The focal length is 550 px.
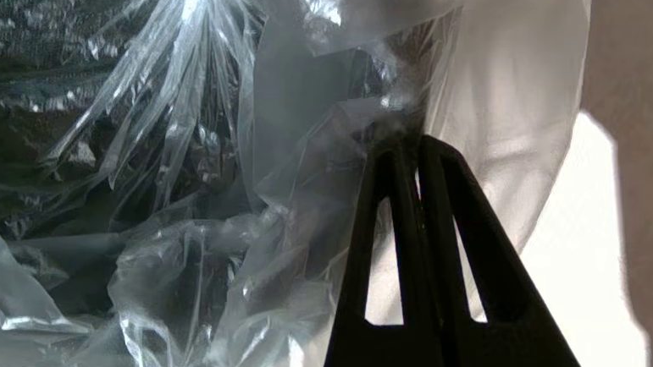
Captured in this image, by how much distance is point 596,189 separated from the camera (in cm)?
39.5

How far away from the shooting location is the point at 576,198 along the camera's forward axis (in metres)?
0.40

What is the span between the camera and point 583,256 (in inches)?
16.61

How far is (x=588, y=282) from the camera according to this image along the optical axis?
0.43 meters
